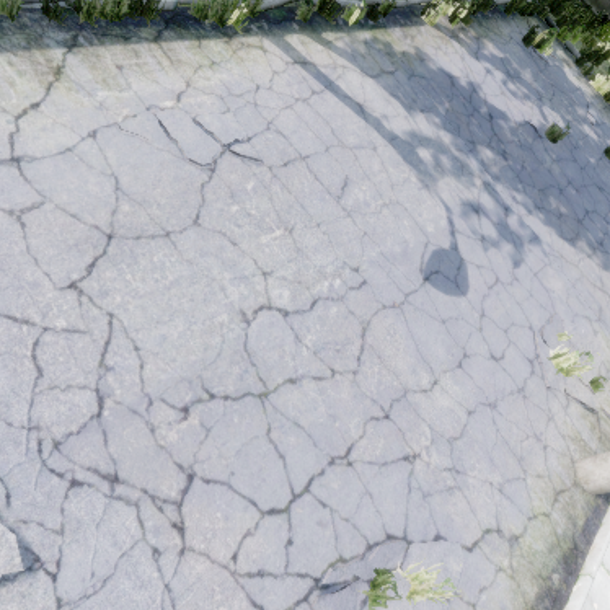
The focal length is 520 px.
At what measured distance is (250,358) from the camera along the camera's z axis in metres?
5.24

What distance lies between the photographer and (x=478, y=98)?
37.0 feet

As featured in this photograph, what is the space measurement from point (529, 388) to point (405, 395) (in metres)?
2.41

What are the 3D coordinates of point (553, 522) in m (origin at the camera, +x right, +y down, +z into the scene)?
(3.04, 2.70, 6.57)

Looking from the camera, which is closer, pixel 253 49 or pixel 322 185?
pixel 322 185

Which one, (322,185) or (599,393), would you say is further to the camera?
(599,393)

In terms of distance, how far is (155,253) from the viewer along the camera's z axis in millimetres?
5203

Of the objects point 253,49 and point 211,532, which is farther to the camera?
point 253,49

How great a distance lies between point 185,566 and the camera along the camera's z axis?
3991 millimetres

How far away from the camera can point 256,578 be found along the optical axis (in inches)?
168

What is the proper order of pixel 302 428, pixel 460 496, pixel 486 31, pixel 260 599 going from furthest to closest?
pixel 486 31 → pixel 460 496 → pixel 302 428 → pixel 260 599

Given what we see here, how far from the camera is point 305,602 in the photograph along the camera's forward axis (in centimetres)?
440

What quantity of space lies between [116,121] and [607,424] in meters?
8.10

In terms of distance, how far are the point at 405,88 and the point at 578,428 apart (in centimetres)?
636

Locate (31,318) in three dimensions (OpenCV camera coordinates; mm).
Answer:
(-2307, 121, 4222)

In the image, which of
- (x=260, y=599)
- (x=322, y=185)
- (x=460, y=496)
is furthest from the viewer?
(x=322, y=185)

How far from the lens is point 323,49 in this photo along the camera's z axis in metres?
8.83

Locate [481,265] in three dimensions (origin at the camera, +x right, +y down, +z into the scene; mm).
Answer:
(2715, -601, 8400)

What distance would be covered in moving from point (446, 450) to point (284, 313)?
8.14 feet

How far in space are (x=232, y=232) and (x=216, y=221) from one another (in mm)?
221

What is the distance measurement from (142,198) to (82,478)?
292 cm

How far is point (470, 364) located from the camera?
712 cm

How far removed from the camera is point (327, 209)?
6.98m
